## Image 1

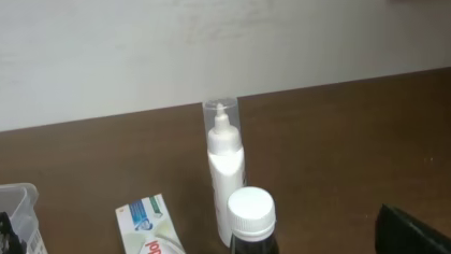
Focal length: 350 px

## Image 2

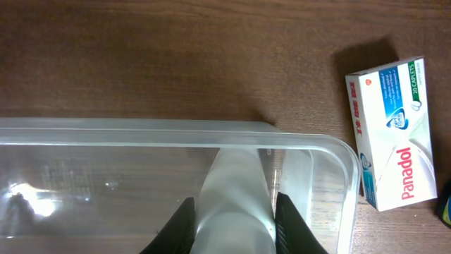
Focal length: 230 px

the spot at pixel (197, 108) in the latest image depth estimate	19.8 cm
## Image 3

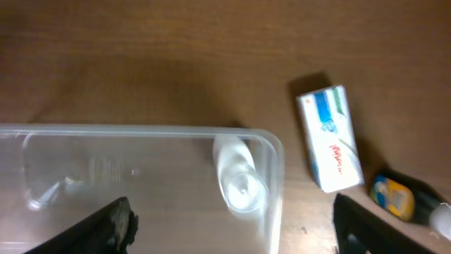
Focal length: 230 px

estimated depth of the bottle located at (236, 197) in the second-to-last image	9.0 cm
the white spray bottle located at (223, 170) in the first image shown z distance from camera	29.4 cm
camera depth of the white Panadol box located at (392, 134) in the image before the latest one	18.2 cm
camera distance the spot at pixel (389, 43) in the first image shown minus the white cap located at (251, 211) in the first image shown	41.2 cm
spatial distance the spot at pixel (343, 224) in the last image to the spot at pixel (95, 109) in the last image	29.3 cm
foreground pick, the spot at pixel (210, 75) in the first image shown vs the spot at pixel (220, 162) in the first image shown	the spot at pixel (220, 162) in the first image shown
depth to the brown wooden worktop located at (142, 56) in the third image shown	28.1 cm
